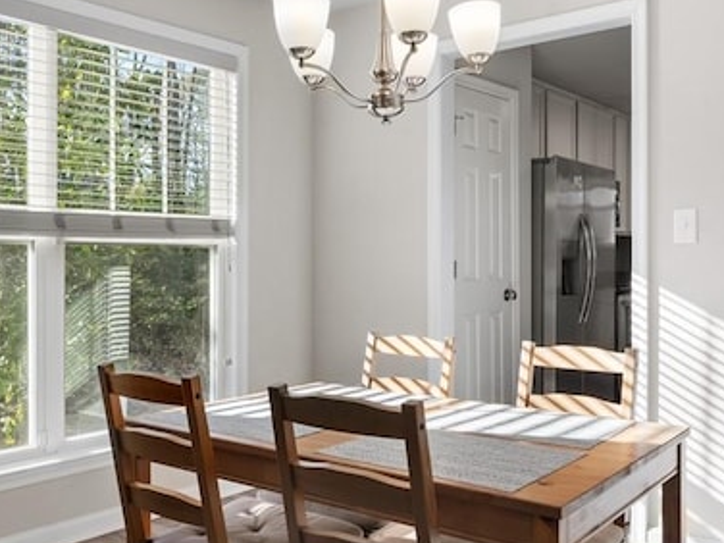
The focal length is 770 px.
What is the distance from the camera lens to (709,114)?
298cm

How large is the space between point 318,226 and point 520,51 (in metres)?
1.68

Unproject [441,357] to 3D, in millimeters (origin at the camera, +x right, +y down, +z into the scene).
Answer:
(284, 303, 2701)

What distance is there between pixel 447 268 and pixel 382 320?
0.44 metres

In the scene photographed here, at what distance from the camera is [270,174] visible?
161 inches

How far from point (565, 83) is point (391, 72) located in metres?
3.90

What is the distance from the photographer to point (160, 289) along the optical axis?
363cm

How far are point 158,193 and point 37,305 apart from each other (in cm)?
76

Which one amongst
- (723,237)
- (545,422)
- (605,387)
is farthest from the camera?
(605,387)

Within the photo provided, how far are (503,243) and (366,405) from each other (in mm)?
3224

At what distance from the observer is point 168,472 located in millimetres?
3633

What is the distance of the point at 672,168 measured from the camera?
3076 millimetres

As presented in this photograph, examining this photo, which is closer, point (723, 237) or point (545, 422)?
point (545, 422)

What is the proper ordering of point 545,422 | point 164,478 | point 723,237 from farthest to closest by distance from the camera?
1. point 164,478
2. point 723,237
3. point 545,422

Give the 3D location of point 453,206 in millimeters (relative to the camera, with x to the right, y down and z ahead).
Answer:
(478, -336, 3975)

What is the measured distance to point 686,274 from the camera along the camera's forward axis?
9.97 ft

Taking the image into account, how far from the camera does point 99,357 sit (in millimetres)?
3363

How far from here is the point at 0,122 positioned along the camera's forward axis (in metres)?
3.01

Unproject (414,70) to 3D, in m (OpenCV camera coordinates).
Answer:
(0.15, -0.57, 2.18)

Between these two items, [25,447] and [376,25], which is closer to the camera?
[25,447]

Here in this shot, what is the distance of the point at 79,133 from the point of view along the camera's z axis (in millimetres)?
3269

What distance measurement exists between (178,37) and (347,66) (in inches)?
36.8

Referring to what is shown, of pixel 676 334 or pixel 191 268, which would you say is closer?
pixel 676 334
